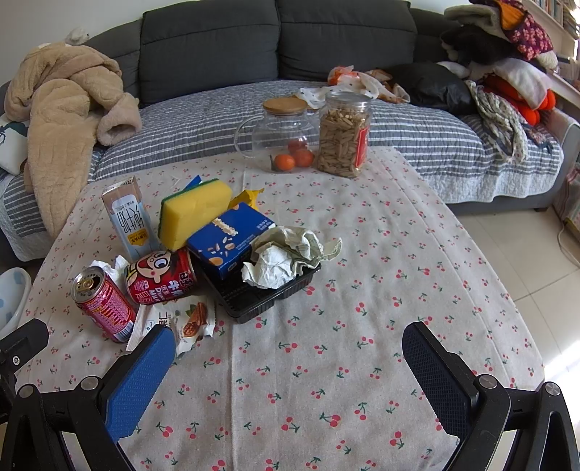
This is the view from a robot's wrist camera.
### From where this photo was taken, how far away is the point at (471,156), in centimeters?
Looks like 62.6cm.

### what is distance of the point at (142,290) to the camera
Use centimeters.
Depth: 25.3cm.

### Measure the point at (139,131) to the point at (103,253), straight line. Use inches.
Around 15.9in.

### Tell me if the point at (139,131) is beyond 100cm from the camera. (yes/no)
No.

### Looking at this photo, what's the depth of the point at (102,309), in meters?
Roughly 0.191m from the viewpoint.

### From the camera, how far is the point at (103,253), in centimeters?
36.2cm or so.

